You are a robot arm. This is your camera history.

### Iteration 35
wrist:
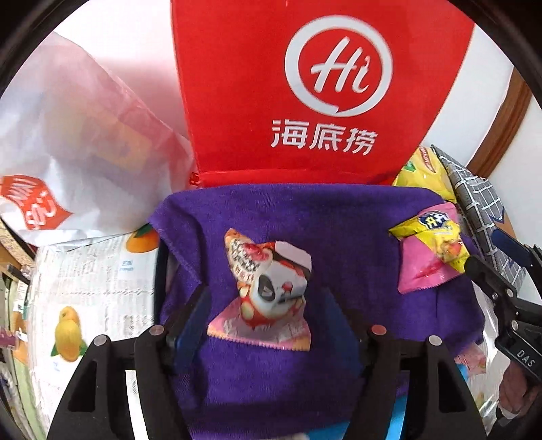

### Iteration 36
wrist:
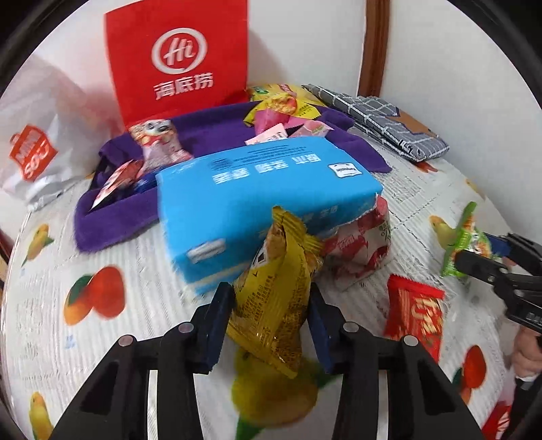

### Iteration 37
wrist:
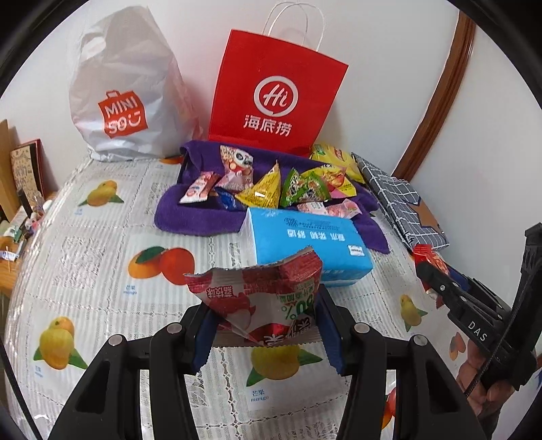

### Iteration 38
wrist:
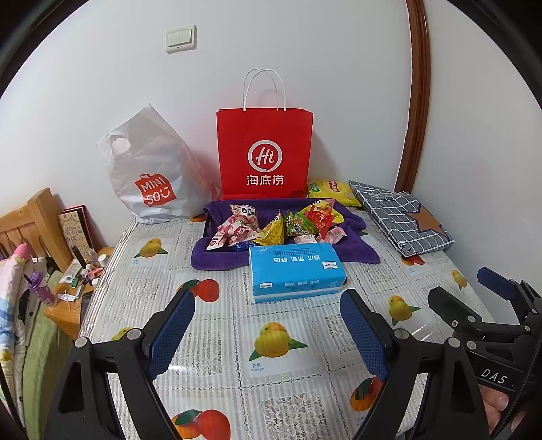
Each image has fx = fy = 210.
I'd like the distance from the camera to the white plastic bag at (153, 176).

41.8 centimetres

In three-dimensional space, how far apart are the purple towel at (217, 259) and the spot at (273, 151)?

29.0 centimetres

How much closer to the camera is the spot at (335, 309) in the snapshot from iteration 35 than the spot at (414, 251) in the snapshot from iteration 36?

7.3 centimetres

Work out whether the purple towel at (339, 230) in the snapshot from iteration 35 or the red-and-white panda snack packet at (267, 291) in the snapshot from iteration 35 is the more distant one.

The purple towel

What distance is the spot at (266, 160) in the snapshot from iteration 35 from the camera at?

17.6 centimetres

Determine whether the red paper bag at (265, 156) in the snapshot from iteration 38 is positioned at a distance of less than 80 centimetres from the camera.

Yes

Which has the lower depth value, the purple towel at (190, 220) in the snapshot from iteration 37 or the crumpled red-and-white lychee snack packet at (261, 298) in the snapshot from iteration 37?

The crumpled red-and-white lychee snack packet

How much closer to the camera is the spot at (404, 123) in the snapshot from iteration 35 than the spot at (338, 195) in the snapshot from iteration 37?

23.8 centimetres

